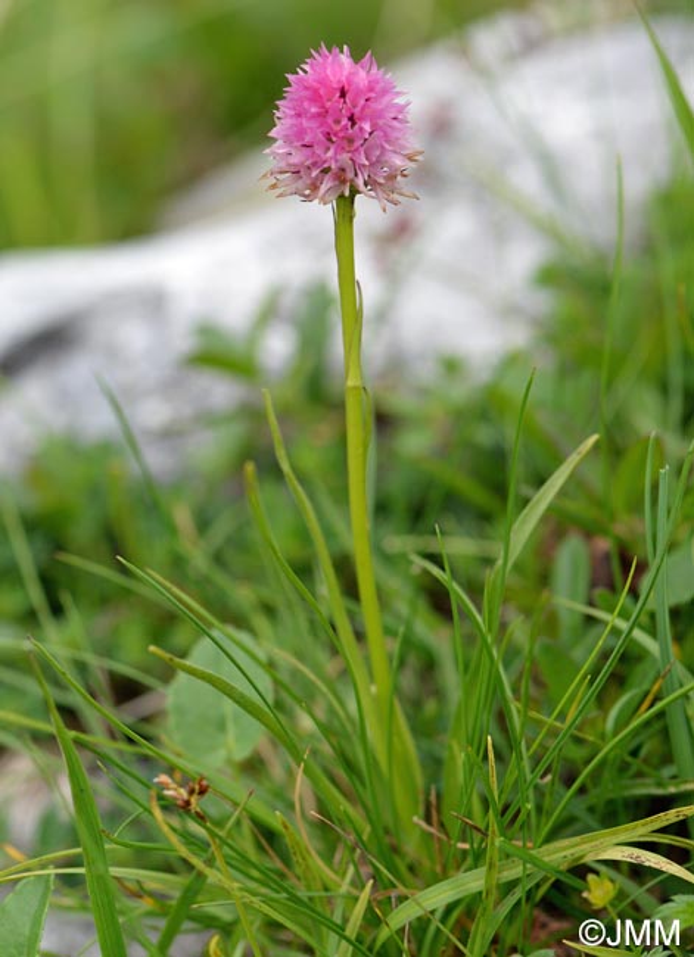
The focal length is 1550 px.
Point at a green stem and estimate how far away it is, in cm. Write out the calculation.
Position in the image: (357, 448)
Endpoints: (344, 196), (383, 713)
Apparent size = √((383 − 344)² + (713 − 196)²) = 518 px
Real size ≈ 7.8 cm
Depth = focal length × real size ÷ apparent size = 1550 × 7.8 ÷ 518 = 23.3 cm
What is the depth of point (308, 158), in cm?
21.5
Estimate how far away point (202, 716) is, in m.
0.272
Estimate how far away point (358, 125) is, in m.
0.214
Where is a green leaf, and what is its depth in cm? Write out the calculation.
Position in the image: (538, 511)
Endpoints: (489, 594), (594, 435)
Apparent size = √((594 − 489)² + (594 − 435)²) = 191 px
Real size ≈ 3.1 cm
Depth = focal length × real size ÷ apparent size = 1550 × 3.1 ÷ 191 = 25.2 cm
